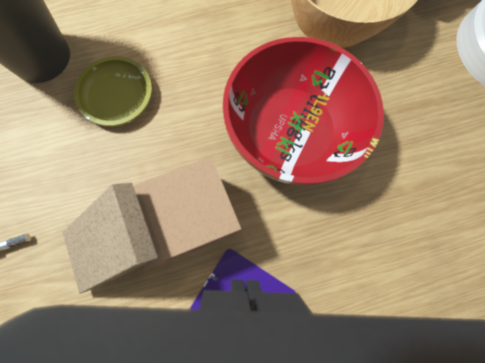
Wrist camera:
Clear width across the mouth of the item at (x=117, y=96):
5 cm
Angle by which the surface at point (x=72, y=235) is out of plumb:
45 degrees
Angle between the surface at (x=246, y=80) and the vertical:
26 degrees
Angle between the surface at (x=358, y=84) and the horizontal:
76 degrees
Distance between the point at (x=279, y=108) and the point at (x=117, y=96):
12 cm
